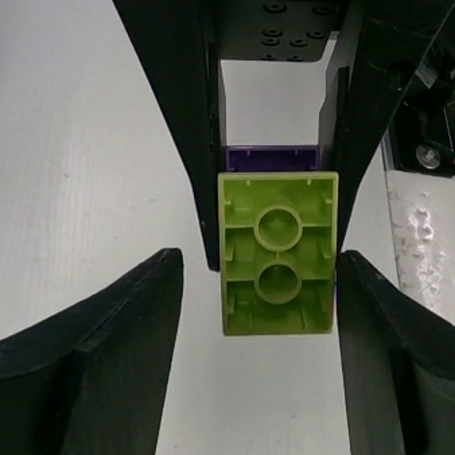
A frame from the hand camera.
Tell me how far into the scene the lime green brick at (277, 216) sits, measured from the camera. Answer in a sentence.
The depth of the lime green brick at (277, 216) is 14.1 centimeters.

How far across, left or right, is the lime green brick at (277, 216) from the jaws? Answer in a sentence.
The lateral shift required before the jaws line up with the lime green brick at (277, 216) is 0.6 centimeters right.

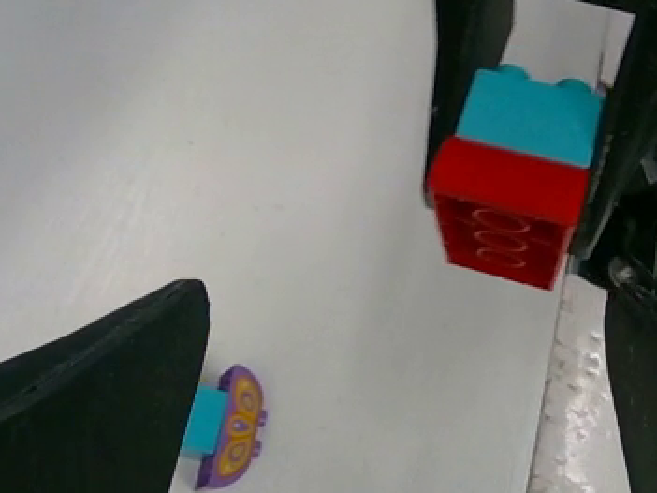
Tell me how far into the scene the teal lego at (515, 113) sits, measured from the camera. Answer in a sentence.
The depth of the teal lego at (515, 113) is 17.0 centimeters.

How far across, left or right, is the teal lego at (515, 113) from the jaws? Answer in a sentence.
The lateral shift required before the jaws line up with the teal lego at (515, 113) is 2.6 centimeters right.

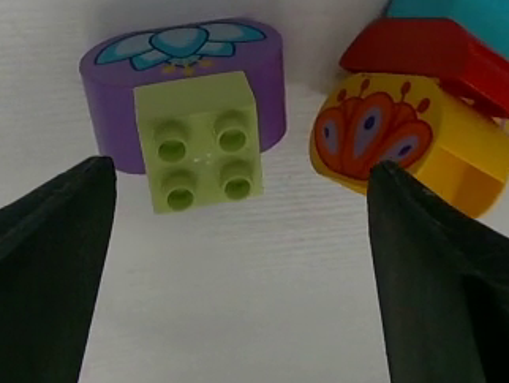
Tell me how far into the scene the lime green brick at (196, 124) sits, measured from the camera. Answer in a sentence.
The depth of the lime green brick at (196, 124) is 16.1 centimeters.

How far across, left or right, is the lime green brick at (196, 124) from the jaws? Answer in a sentence.
The lateral shift required before the jaws line up with the lime green brick at (196, 124) is 1.1 centimeters left.

